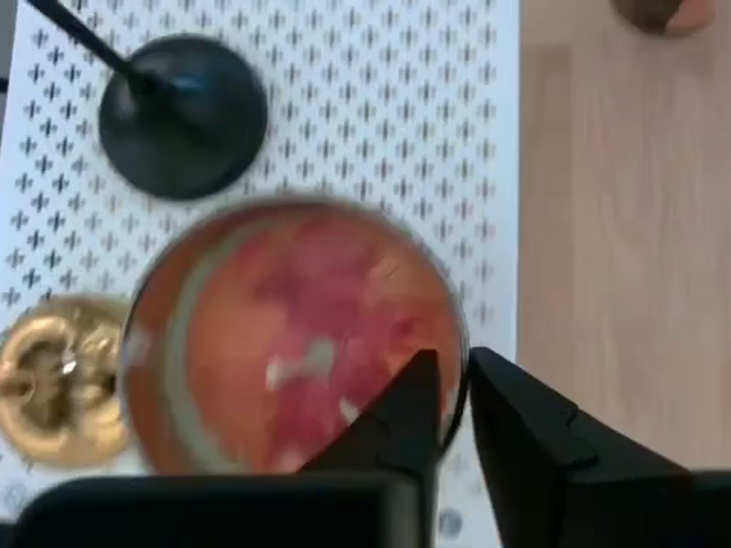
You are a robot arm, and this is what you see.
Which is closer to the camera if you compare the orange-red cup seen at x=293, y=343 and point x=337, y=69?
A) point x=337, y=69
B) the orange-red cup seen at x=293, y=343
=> B
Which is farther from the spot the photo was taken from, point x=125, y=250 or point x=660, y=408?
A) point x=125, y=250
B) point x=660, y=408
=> B
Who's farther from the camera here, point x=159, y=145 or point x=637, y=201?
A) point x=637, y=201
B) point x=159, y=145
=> A
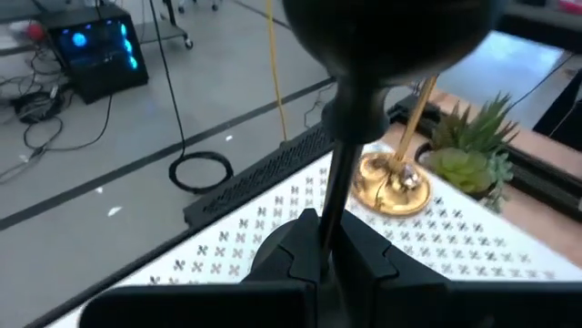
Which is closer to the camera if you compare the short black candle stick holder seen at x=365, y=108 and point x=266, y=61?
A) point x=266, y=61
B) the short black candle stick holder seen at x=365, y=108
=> B
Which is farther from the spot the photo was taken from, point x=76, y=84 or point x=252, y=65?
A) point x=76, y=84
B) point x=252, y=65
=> B
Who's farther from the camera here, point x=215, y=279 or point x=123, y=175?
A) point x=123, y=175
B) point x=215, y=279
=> A
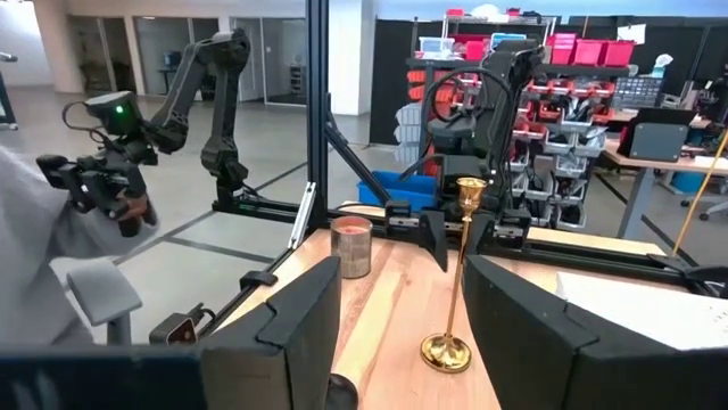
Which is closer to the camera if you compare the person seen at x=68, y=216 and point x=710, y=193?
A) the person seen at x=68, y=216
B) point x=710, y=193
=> A
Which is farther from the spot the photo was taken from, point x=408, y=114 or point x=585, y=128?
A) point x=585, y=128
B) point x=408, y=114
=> B
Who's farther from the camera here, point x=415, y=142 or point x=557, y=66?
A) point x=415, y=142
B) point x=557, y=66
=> A
